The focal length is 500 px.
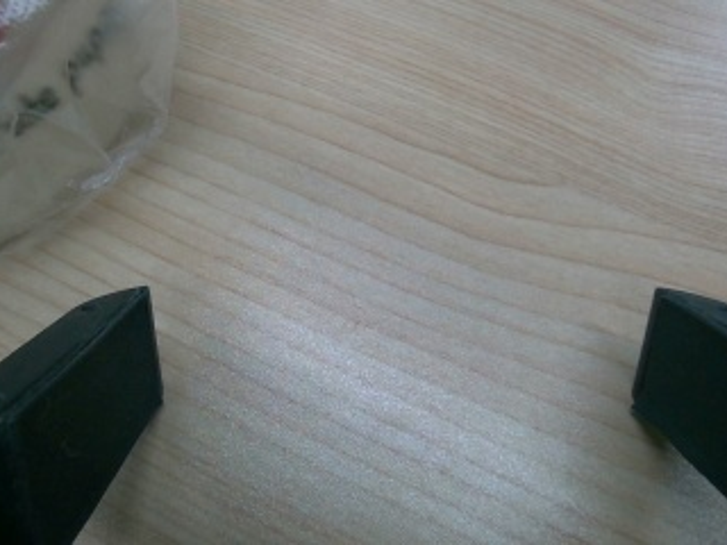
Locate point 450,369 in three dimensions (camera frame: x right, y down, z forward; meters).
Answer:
(0.018, 0.019, 0.100)

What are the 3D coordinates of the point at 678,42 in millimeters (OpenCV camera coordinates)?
(90, -66, 142)

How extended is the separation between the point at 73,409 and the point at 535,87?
129 millimetres

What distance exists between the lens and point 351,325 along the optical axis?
0.104m

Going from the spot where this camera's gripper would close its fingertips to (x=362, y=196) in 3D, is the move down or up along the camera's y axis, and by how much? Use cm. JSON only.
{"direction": "up", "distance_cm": 2.5}

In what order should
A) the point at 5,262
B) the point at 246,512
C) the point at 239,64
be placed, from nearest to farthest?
the point at 246,512 → the point at 5,262 → the point at 239,64

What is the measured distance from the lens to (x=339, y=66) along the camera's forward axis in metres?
0.136

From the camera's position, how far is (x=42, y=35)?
7.6cm

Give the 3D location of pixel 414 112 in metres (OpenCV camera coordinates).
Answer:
(0.013, -0.042, 0.129)

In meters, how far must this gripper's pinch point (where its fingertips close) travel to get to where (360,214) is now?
0.021

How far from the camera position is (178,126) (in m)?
0.127

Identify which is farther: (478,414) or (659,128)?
(659,128)

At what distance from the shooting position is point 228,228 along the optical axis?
11.4cm

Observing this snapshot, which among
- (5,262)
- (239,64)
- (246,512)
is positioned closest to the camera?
(246,512)

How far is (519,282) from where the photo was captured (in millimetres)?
108

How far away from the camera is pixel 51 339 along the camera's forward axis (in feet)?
0.210

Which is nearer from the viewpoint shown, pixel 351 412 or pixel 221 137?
pixel 351 412

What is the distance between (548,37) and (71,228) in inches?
5.39

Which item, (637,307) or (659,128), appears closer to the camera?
(637,307)

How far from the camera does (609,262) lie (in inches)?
4.36

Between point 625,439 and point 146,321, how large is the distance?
0.089m

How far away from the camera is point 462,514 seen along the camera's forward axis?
0.089 meters

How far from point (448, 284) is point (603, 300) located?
3.3 centimetres

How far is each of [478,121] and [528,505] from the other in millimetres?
90

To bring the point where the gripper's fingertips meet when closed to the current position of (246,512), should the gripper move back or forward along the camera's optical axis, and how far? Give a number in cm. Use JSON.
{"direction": "back", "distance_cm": 2.4}

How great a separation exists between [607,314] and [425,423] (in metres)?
0.046

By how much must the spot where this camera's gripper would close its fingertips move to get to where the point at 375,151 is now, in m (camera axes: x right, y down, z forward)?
(-0.003, -0.037, 0.011)
